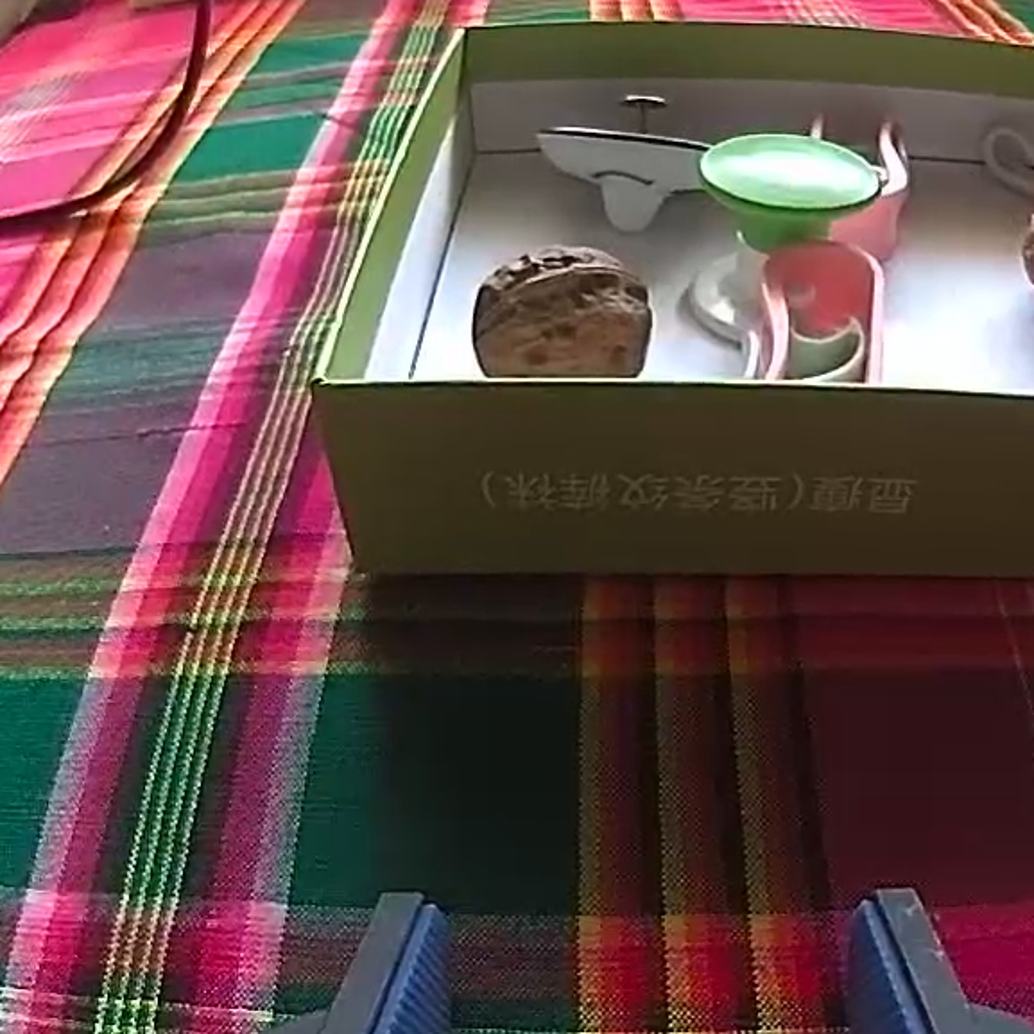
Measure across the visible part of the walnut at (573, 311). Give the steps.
Actual size ≈ 2.9 cm
Opposite edges: (474, 310), (651, 312)
Size in the image = √((651 − 474)² + (312 − 310)²) = 177 px
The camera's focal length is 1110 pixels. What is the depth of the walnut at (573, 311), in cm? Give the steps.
Distance from the camera = focal length × actual size ÷ size in the image = 1110 × 2.9 ÷ 177 = 18.2 cm
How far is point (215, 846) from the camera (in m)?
0.135
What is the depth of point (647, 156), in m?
0.211
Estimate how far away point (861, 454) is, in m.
0.145
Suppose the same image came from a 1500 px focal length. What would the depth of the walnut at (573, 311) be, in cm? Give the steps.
Distance from the camera = focal length × actual size ÷ size in the image = 1500 × 2.9 ÷ 177 = 24.6 cm
